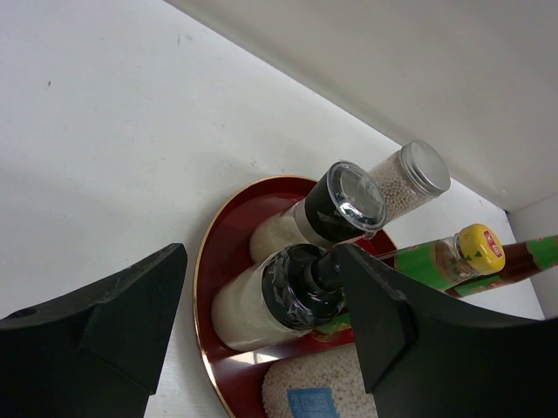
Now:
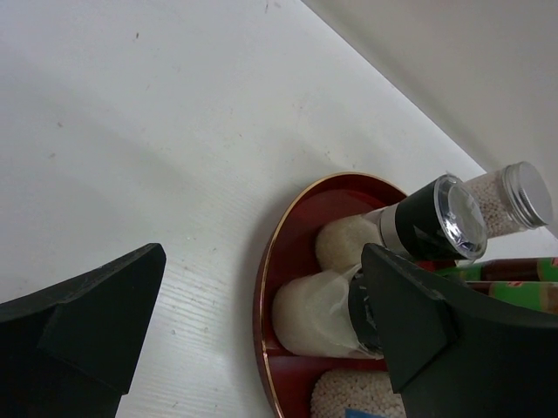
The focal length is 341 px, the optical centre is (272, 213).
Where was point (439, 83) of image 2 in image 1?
[357, 83]
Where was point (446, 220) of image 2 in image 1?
[340, 201]
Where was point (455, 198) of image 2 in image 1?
[348, 181]
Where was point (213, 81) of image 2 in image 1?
[130, 114]
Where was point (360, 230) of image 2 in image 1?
[285, 226]
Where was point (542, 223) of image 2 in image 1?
[439, 190]
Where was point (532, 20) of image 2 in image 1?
[417, 19]
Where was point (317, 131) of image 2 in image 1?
[242, 145]
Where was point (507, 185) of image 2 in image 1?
[404, 163]
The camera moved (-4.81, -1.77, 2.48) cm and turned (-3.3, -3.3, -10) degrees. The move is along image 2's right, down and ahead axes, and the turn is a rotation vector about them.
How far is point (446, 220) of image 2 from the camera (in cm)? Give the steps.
Same point in image 1: (340, 201)
Lens distortion: small
With the camera's turn undone = (340, 201) rotated by (3.3, 3.3, 10) degrees = (364, 195)
Parallax in x = 364 - 446 = -82 px
Pixels from centre = 364 - 272 = 92 px
Depth = (focal length * move right - pixels from centre * move ahead) / parallax = (341 * (-4.81) - 92 * 2.48) / (-82) = (-1640.21 - 228.16) / (-82) = -1868.37 / (-82) = 22.8 cm
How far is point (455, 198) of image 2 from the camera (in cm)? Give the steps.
Same point in image 1: (348, 181)
Lens distortion: small
With the camera's turn undone = (348, 181) rotated by (3.3, 3.3, 10) degrees = (376, 176)
Parallax in x = 376 - 455 = -79 px
Pixels from centre = 376 - 272 = 104 px
Depth = (focal length * move right - pixels from centre * move ahead) / parallax = (341 * (-4.81) - 104 * 2.48) / (-79) = (-1640.21 - 257.92) / (-79) = -1898.13 / (-79) = 24.0 cm
